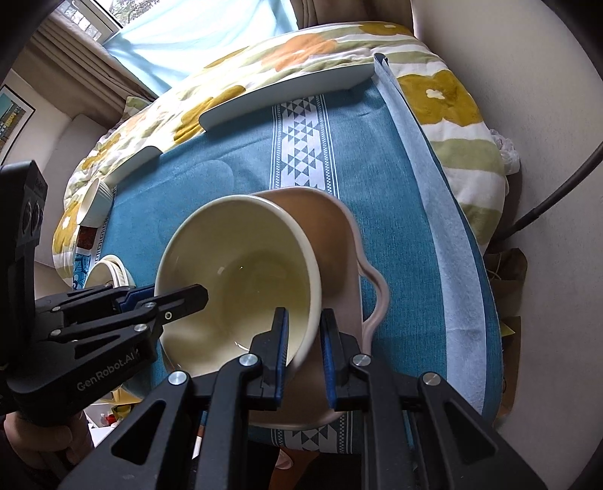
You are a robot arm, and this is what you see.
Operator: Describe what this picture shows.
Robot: Black robotic grippers are at a cloth-covered table holding a large bowl, a tray-like dish with a handle and some small cups, with a patterned quilt and a window behind.
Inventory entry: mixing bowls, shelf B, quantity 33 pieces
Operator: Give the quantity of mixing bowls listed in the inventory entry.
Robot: 33 pieces
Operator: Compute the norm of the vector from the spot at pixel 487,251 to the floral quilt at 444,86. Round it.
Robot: 44 centimetres
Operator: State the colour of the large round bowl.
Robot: The large round bowl is cream or pale yellow.
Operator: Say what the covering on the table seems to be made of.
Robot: It seems to be made of woven fabric.
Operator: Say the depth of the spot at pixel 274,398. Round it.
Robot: 6 centimetres
